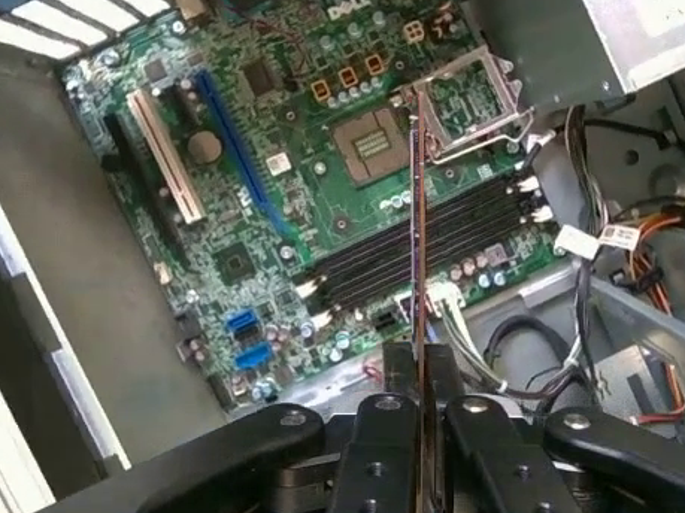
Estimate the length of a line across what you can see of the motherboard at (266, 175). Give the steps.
True size ≈ 25.0 cm
Opposite edges: (136, 233), (509, 69)
Size in the image = √((509 − 136)² + (233 − 69)²) = 407 px
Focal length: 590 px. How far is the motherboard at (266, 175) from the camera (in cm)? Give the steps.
Distance = focal length × true size ÷ size in the image = 590 × 25.0 ÷ 407 = 36.2 cm
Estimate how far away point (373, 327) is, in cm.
36.5
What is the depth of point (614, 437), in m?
0.101
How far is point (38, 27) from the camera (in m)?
0.304
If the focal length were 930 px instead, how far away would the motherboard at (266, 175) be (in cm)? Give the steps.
Distance = focal length × true size ÷ size in the image = 930 × 25.0 ÷ 407 = 57.1 cm
